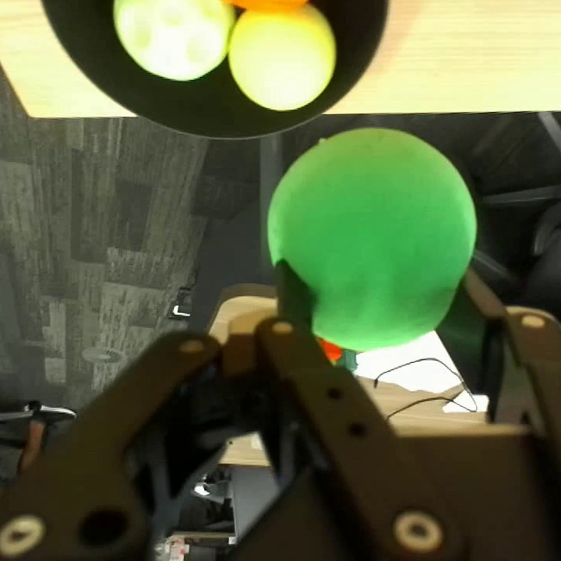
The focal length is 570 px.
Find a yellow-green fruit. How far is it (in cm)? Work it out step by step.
Position in the image: (281, 44)
Opposite edges: (230, 64), (335, 53)
Apparent span = √((335 − 230)² + (64 − 53)²) = 106 px
Real span ≈ 5.8 cm
Distance from the camera = focal length × real span / apparent span = 570 × 5.8 / 106 = 31.2 cm
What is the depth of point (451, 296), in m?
0.15
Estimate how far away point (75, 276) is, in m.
1.95
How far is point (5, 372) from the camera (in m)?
2.65
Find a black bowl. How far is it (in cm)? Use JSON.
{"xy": [202, 106], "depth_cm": 34.7}
